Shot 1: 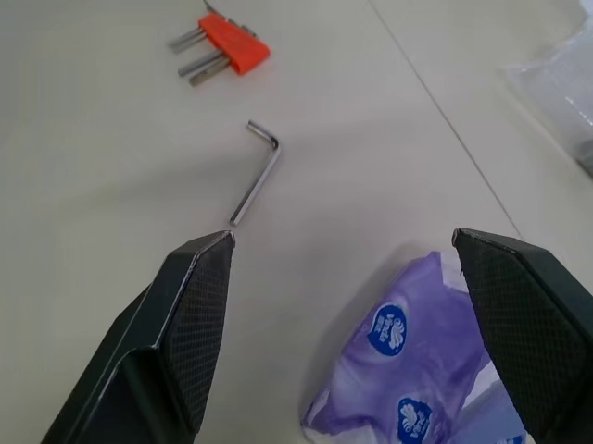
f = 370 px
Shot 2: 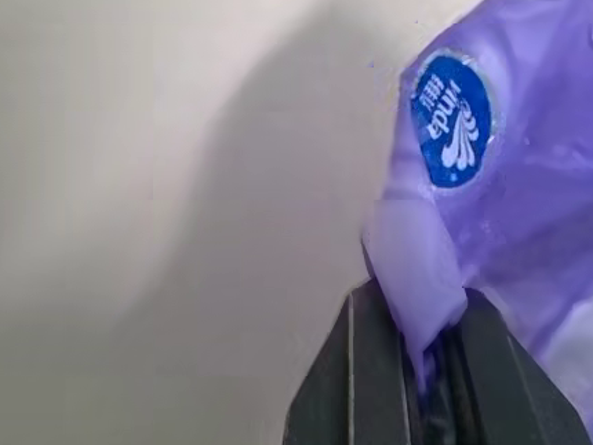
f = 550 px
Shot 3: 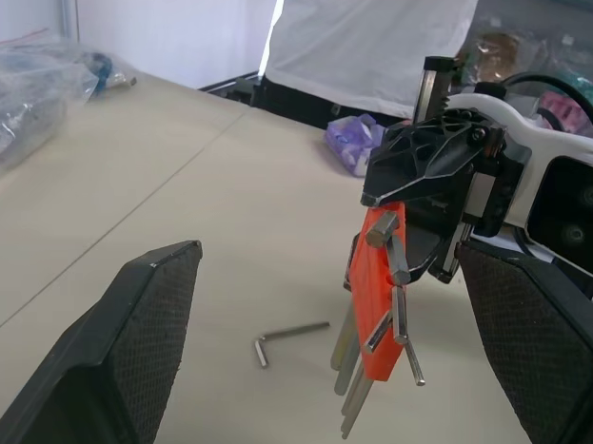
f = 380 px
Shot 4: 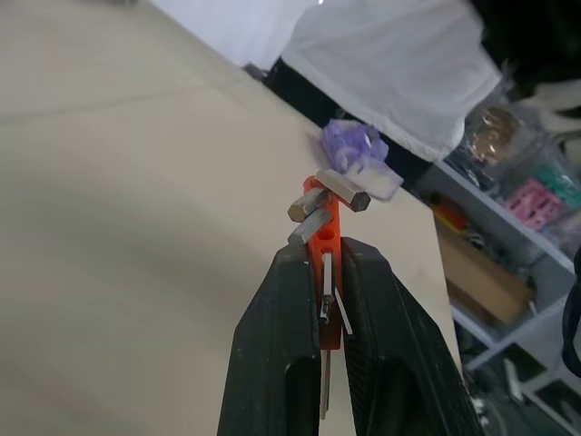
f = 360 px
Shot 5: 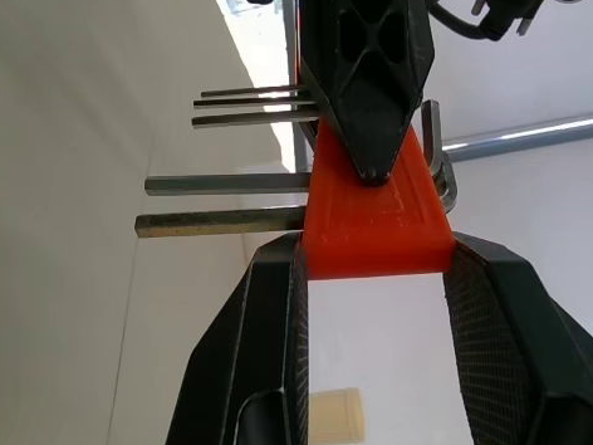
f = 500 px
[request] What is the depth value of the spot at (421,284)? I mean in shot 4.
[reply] 16.3 inches.
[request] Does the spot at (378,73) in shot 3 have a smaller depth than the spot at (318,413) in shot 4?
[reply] No.
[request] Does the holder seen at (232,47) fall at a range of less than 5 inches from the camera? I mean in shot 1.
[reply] No.
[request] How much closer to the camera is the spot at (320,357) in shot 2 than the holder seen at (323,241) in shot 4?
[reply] 1.0 inches.
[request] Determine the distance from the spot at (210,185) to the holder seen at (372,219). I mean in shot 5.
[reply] 2.0 inches.
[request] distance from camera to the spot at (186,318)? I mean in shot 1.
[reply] 2.6 inches.
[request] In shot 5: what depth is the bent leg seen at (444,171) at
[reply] 5.2 inches.
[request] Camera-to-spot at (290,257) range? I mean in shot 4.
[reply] 3.1 inches.
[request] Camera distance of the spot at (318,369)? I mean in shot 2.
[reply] 2.5 inches.
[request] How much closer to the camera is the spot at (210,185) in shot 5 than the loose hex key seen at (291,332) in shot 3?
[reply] 6.8 inches.
